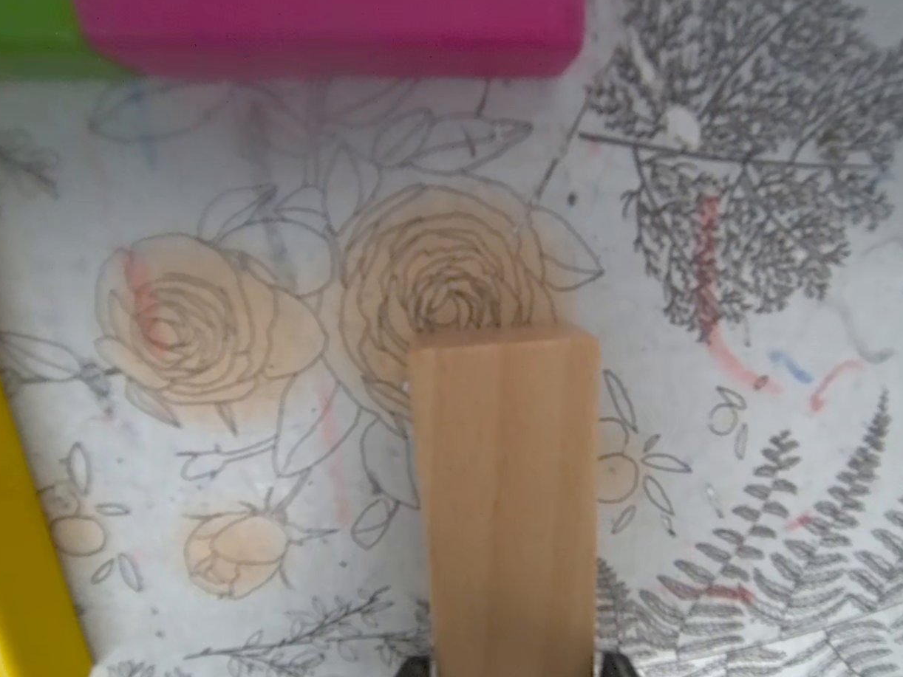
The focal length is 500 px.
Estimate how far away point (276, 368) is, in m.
0.085
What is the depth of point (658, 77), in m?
0.080
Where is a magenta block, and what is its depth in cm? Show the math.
Pixel: (178, 16)
Edges: (79, 17), (583, 17)
Size in pixels = 583 − 79 = 504 px
Actual size ≈ 5.9 cm
Distance = focal length × actual size ÷ size in pixels = 500 × 5.9 ÷ 504 = 5.9 cm
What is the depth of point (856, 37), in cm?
8.3
